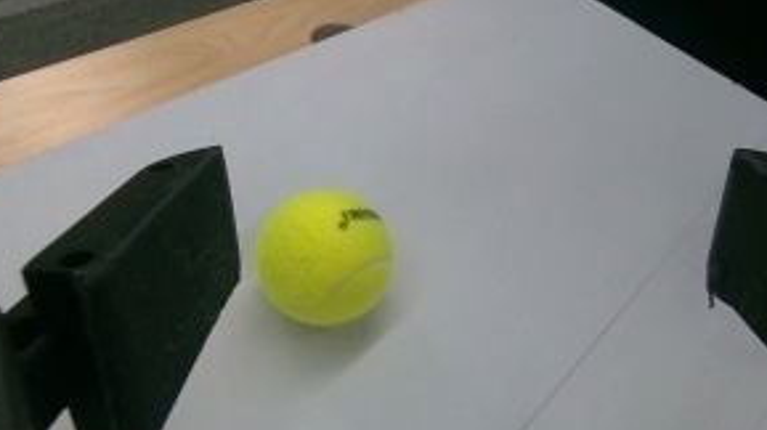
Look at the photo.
viewer distance to the ball at (322, 258): 25.2 cm.
the ball at (322, 258) width, estimated: 6.2 cm.
